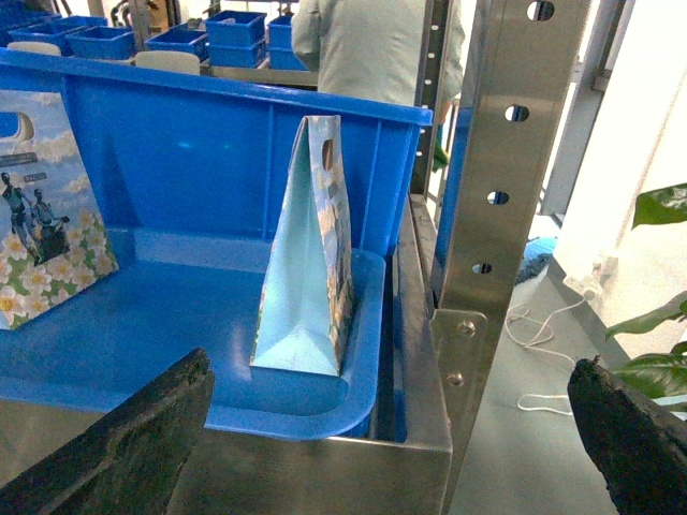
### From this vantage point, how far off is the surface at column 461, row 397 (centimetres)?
34.1 cm.

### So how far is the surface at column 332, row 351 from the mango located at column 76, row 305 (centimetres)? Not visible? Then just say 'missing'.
missing

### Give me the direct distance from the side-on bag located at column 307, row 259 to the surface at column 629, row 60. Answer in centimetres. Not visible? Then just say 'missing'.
154.7 cm.

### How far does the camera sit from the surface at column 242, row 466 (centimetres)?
19.3 cm.

